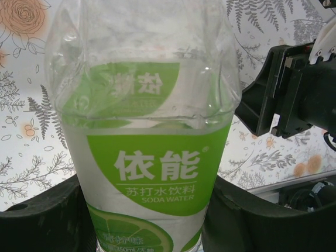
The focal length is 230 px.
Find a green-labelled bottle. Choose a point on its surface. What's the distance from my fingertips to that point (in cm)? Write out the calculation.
Where the fingertips would meet: at (148, 164), depth ≈ 14.9 cm
Green-labelled bottle: at (145, 170), depth ≈ 7.2 cm
Forward = object depth - fingertip depth = 7.2 - 14.9 = -7.7 cm
Right of the fingertips ≈ -0.1 cm
Down from the fingertips ≈ -0.8 cm
Distance = √(forward² + right² + down²) = √((-7.7)² + (-0.1)² + (-0.8)²) = 7.7 cm
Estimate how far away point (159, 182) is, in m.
0.075
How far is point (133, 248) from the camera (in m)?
0.101
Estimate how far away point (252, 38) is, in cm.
33.8
